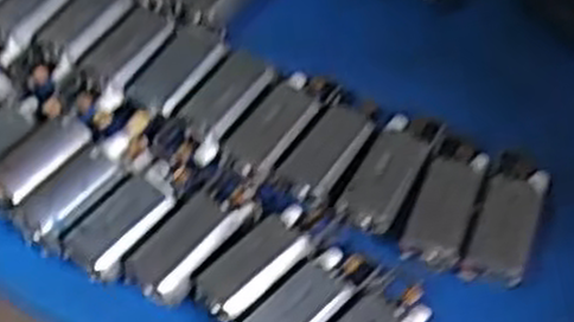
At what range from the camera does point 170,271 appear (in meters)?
0.28

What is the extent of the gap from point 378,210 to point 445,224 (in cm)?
2.2

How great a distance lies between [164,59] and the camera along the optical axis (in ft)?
1.06

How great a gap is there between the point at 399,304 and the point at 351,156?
5.3cm

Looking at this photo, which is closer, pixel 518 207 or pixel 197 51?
pixel 518 207

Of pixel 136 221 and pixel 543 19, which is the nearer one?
pixel 136 221

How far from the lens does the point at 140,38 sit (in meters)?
0.33

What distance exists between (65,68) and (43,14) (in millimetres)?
24

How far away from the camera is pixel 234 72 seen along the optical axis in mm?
318

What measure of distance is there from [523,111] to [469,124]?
21 millimetres

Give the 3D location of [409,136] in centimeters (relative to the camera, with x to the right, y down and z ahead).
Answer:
(4.1, -0.8, 30.1)

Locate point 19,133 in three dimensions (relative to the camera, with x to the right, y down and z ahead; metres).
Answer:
(-0.086, -0.008, 0.308)

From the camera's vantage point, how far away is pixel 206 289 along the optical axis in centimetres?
27.7

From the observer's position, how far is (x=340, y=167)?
0.29 m

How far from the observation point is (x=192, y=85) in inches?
12.45

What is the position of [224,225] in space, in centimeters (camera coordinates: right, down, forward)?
(-1.9, 2.0, 28.4)

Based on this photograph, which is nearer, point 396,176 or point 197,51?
point 396,176

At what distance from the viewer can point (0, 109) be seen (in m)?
0.32

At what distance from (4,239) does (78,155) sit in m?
0.04

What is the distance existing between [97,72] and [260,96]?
5.6cm

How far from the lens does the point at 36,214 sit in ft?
0.96
